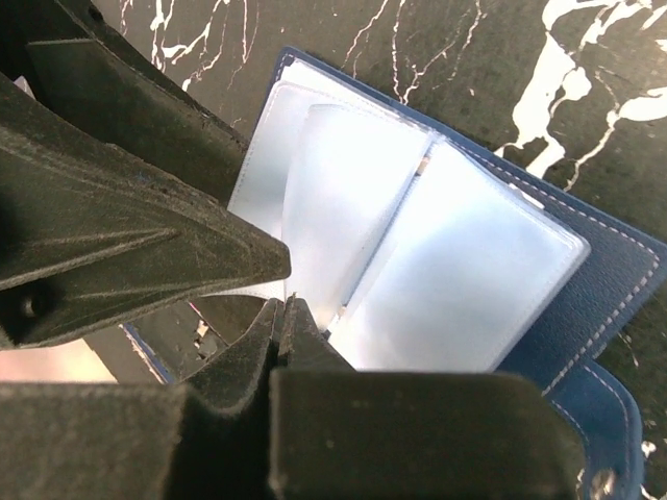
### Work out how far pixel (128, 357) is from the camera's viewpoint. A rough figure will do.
33 centimetres

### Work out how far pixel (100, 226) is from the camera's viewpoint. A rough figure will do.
11 centimetres

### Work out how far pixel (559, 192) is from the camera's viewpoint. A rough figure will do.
14 centimetres

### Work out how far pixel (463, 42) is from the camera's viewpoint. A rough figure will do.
15 centimetres

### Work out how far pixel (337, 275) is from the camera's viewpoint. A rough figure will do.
17 centimetres

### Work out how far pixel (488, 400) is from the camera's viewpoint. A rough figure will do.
3 centimetres

